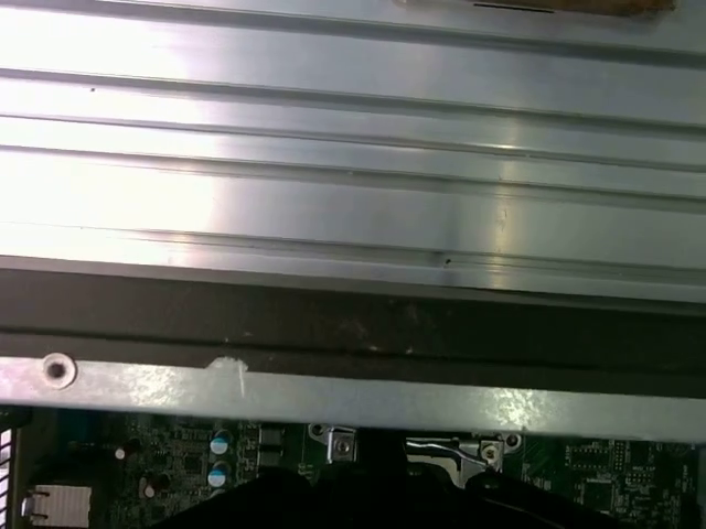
Prompt: please estimate depth for the spot at pixel (536, 219)
In cm, please. Answer in JSON.
Response: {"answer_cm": 24}

Prompt: Where along the depth axis is the spot at pixel (218, 159), counting from the camera? In cm, please. Answer in JSON.
Response: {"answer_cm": 23}

Prompt: What is the depth value of the spot at pixel (606, 97)? In cm, please. Answer in JSON.
Response: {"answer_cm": 23}

Prompt: please estimate depth for the spot at pixel (175, 235)
In cm, please. Answer in JSON.
Response: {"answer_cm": 23}

Prompt: Could you estimate how far the spot at pixel (378, 250) is from the camera? In cm, please. Answer in JSON.
Response: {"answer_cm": 24}

